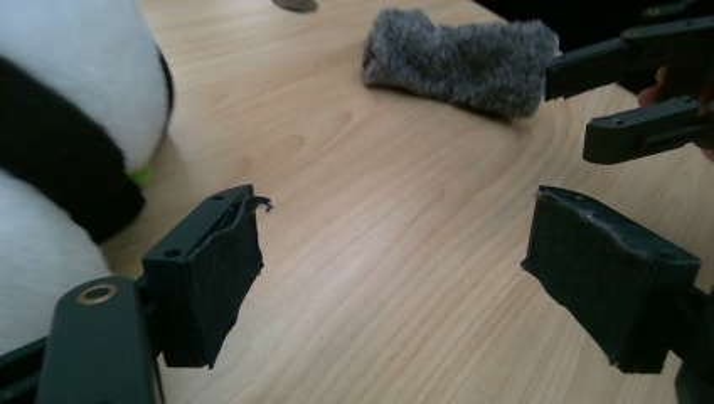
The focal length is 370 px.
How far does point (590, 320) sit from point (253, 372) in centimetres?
13.2

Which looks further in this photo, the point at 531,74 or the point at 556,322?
the point at 531,74

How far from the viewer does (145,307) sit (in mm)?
68

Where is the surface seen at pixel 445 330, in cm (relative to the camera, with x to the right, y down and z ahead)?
(4.5, 6.6, 18.7)

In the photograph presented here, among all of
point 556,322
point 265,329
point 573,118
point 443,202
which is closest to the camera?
point 265,329

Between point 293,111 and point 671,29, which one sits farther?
point 293,111

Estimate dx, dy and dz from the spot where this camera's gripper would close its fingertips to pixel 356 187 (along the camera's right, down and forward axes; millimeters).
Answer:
(-10, -17, 121)

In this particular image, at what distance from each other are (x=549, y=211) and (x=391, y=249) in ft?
0.422

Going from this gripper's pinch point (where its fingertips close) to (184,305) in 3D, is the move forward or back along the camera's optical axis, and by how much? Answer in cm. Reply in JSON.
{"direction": "back", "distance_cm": 4.5}

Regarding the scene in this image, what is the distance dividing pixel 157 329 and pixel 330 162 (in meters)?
0.184

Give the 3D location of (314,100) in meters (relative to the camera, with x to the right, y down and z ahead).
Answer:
(-0.033, -0.079, 0.282)

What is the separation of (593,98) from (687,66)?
0.721ft

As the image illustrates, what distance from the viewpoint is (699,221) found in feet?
0.972

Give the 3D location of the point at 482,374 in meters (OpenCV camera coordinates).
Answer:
(0.061, 0.084, 0.177)

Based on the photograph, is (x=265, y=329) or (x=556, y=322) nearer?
(x=265, y=329)

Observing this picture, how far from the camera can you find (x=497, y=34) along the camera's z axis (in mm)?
285

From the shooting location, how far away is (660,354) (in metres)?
0.065

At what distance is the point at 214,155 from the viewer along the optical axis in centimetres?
22.5

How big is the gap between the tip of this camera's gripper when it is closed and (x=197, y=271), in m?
0.060

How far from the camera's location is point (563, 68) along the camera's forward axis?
0.195 metres

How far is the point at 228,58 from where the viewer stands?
0.958ft

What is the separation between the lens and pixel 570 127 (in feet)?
1.126

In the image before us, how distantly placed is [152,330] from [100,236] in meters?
0.138

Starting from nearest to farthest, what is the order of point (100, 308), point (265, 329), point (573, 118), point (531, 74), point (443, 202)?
1. point (100, 308)
2. point (265, 329)
3. point (443, 202)
4. point (531, 74)
5. point (573, 118)

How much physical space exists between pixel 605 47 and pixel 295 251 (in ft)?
0.642

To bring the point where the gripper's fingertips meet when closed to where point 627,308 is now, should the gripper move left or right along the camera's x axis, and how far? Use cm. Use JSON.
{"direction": "right", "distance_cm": 3.8}

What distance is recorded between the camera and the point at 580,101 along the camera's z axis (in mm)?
380
